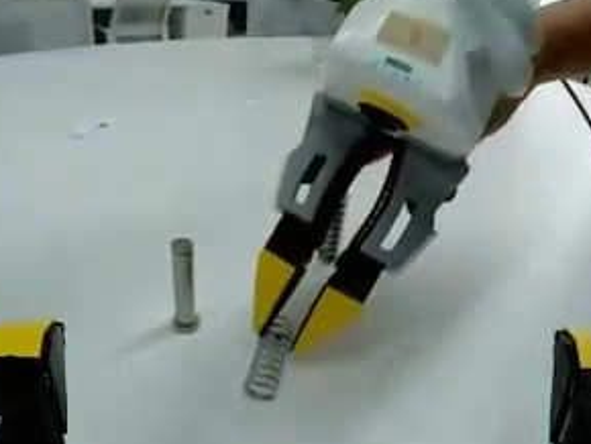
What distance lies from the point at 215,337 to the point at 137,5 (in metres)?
2.993

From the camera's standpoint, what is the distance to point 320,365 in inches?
9.03

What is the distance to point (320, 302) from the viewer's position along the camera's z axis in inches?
8.31

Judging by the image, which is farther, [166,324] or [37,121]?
[37,121]

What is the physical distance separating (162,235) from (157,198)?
0.059 metres

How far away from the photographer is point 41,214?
0.315 m

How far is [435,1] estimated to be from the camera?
13.5 centimetres

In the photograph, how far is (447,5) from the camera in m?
0.134

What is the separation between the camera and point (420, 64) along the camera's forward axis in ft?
0.440

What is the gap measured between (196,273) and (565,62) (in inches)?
10.81

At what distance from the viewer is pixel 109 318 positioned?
0.236 m

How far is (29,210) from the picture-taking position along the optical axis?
0.314 m

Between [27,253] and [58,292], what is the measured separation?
53 mm

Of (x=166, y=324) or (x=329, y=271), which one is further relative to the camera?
(x=329, y=271)

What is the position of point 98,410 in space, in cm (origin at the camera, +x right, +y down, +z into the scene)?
(-9.5, 9.6, 18.2)

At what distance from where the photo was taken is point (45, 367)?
0.086 m

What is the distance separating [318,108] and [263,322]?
0.375 ft

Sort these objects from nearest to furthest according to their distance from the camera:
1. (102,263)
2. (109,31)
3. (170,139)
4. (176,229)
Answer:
(102,263), (176,229), (170,139), (109,31)

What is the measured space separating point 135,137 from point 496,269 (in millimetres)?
406

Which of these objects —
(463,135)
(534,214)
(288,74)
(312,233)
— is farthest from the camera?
(288,74)

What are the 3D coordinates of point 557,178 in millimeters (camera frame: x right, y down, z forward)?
(345, -44, 494)

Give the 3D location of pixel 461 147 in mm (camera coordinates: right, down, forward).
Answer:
(67, -28, 163)

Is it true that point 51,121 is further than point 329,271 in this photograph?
Yes
